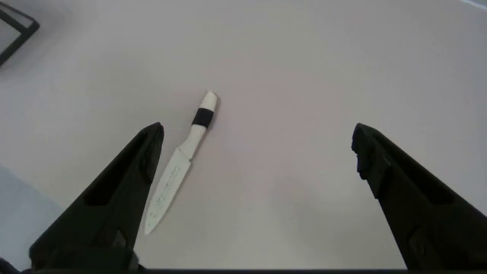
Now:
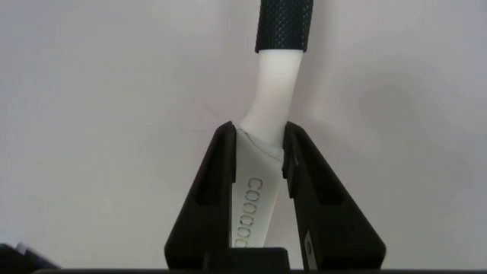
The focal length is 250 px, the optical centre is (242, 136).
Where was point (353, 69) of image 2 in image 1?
[222, 104]
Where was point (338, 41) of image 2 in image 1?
[214, 93]
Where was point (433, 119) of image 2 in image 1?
[260, 124]
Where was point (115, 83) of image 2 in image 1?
[110, 114]
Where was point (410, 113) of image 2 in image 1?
[249, 122]
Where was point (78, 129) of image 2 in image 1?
[88, 136]
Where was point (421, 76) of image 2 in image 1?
[253, 106]
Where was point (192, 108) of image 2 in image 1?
[146, 124]
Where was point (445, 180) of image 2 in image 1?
[270, 153]
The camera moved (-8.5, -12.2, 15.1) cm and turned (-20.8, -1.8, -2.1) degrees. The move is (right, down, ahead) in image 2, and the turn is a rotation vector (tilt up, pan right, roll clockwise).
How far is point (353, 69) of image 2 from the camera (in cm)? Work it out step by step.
Match in image 1: (222, 104)
Lens distortion: small
With the camera's turn undone = (222, 104) rotated by (20.8, 1.8, 2.1) degrees = (231, 2)
Disparity in x = 231 - 353 = -122 px
Pixels from centre = 231 - 242 = -11 px
Depth = (focal length * move right - pixels from centre * move ahead) / disparity = (250 * (-8.5) - (-11) * 15.1) / (-122) = (-2125 - (-166.1)) / (-122) = -1958.9 / (-122) = 16.1 cm
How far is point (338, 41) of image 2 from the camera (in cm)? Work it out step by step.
Match in image 1: (214, 93)
Lens distortion: small
With the camera's turn undone = (214, 93) rotated by (20.8, 1.8, 2.1) degrees = (222, -12)
Disparity in x = 222 - 338 = -116 px
Pixels from centre = 222 - 242 = -20 px
Depth = (focal length * move right - pixels from centre * move ahead) / disparity = (250 * (-8.5) - (-20) * 15.1) / (-116) = (-2125 - (-302)) / (-116) = -1823 / (-116) = 15.7 cm
